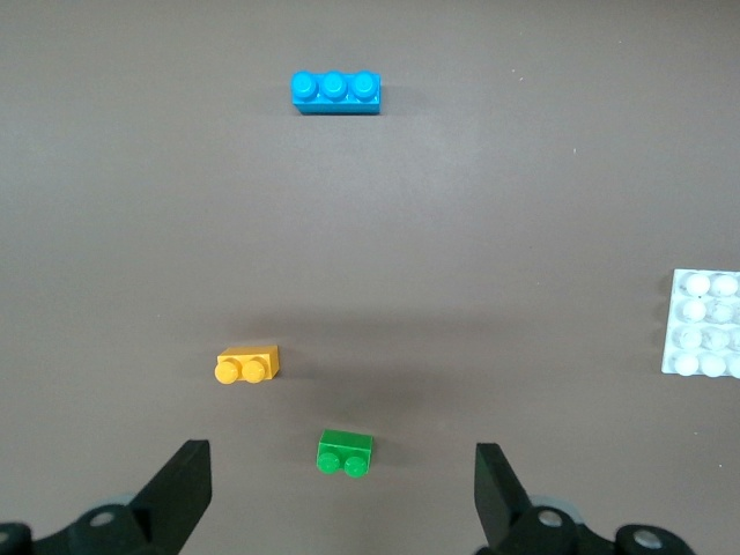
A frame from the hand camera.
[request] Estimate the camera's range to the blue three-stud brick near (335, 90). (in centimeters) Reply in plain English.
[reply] The distance between the lens and the blue three-stud brick near (335, 90) is 46.2 cm.
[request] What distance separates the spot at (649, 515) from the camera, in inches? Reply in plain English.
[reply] The z-distance from the camera to the spot at (649, 515) is 22.4 in.
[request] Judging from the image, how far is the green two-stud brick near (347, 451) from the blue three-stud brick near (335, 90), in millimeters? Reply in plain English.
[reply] Measured point to point, the green two-stud brick near (347, 451) and the blue three-stud brick near (335, 90) are 403 mm apart.
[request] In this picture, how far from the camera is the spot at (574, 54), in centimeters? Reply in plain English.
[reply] Relative to the camera, the spot at (574, 54) sits at a depth of 49.8 cm.
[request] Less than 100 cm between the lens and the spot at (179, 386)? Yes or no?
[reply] Yes
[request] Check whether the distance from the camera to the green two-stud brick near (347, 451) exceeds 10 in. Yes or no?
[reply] Yes
